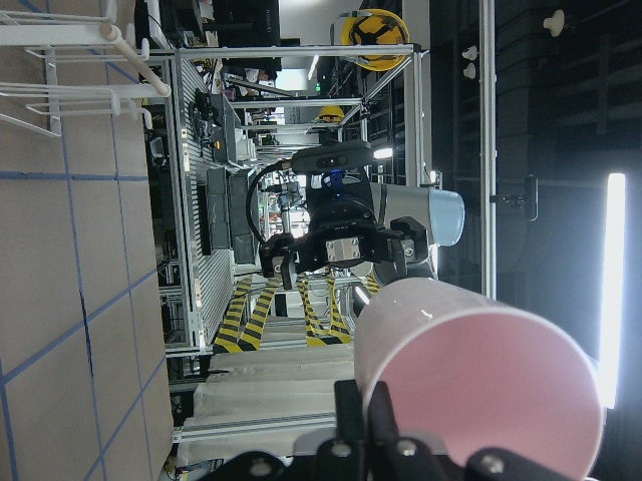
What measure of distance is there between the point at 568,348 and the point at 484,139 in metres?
1.228

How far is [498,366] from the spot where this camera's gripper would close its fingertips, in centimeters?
6.6

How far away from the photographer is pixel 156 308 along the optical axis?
1216mm

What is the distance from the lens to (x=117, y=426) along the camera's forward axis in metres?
0.895

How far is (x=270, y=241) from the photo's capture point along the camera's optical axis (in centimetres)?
42.5

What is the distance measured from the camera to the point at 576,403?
0.533 ft

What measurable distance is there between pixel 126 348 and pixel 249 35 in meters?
1.741

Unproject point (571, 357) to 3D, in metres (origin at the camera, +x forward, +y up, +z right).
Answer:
(0.157, -0.040, 0.083)

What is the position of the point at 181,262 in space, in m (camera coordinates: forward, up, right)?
(1.743, -0.084, -0.542)

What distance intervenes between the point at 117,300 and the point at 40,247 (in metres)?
0.309

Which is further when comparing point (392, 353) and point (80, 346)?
point (80, 346)

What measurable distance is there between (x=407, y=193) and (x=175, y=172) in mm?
1333

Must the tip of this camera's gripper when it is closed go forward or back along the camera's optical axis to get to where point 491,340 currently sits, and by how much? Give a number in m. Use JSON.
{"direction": "forward", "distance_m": 0.028}

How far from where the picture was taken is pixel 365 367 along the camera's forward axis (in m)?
0.152

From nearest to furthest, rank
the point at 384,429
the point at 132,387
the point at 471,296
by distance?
the point at 384,429, the point at 471,296, the point at 132,387

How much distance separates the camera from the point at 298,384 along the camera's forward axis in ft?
8.522

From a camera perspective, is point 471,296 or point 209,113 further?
point 209,113

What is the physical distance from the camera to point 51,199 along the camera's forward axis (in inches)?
27.07

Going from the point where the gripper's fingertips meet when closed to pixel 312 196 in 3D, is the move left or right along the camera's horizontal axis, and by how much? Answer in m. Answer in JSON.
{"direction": "left", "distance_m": 0.025}

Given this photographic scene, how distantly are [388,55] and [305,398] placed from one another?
175.9 cm

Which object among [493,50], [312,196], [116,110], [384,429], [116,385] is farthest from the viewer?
[493,50]

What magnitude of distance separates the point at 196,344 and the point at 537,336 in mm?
1749

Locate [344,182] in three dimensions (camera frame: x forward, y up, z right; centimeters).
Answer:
(47.8, 5.9, 2.0)

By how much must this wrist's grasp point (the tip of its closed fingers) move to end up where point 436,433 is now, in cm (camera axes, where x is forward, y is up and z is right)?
(3.6, -2.4, 3.5)

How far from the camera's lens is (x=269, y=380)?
2663 mm

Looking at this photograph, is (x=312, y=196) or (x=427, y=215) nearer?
(x=312, y=196)

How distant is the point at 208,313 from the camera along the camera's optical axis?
74.65 inches
